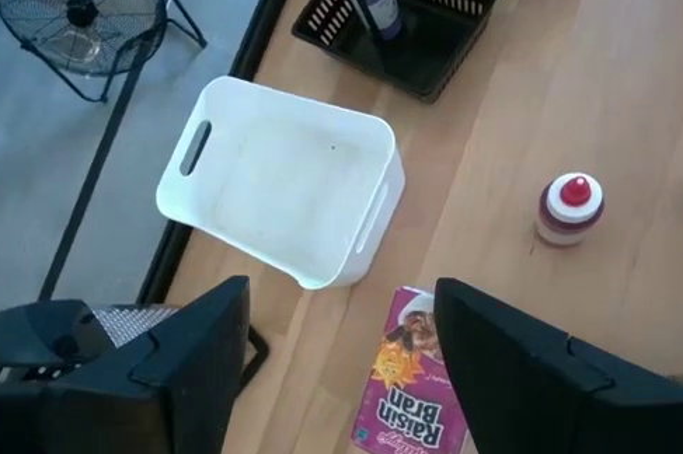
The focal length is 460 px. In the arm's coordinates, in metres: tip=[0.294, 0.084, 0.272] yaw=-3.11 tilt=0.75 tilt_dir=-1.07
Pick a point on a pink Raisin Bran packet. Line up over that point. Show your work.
Pink Raisin Bran packet: pixel (415, 395)
Spot straight below the gripper: (453, 340)
Offset right in the picture ≈ -0.027 m
Offset up in the picture ≈ -0.039 m
Picture right, in the arm's axes = (cos(yaw), sin(yaw)) = (cos(-3.11), sin(-3.11)) = (-1.000, -0.032)
Picture up, in the arm's axes = (-sin(yaw), cos(yaw)) = (0.032, -1.000)
Move = offset right * picture right + offset up * picture up = -0.027 * (-1.000, -0.032) + (-0.039) * (0.032, -1.000) = (0.026, 0.040) m
New position = tip + move = (0.294, 0.084) + (0.026, 0.040) = (0.320, 0.124) m
Length of the move = sqrt(0.026^2 + 0.040^2) = 0.048 m
Lined up before the move (within 0.02 m)? 0.048 >= 0.02, so no
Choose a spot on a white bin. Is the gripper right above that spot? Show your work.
White bin: pixel (282, 178)
Spot straight below the gripper: (453, 340)
Offset right in the picture ≈ -0.146 m
Offset up in the picture ≈ 0.159 m
Picture right, in the arm's axes = (cos(yaw), sin(yaw)) = (cos(-3.11), sin(-3.11)) = (-1.000, -0.032)
Picture up, in the arm's axes = (-sin(yaw), cos(yaw)) = (0.032, -1.000)
Move = offset right * picture right + offset up * picture up = -0.146 * (-1.000, -0.032) + 0.159 * (0.032, -1.000) = (0.151, -0.154) m
New position = tip + move = (0.294, 0.084) + (0.151, -0.154) = (0.445, -0.070) m
Length of the move = sqrt(0.151^2 + (-0.154)^2) = 0.216 m
Lined up (within 0.02 m)? 0.216 >= 0.02, so no
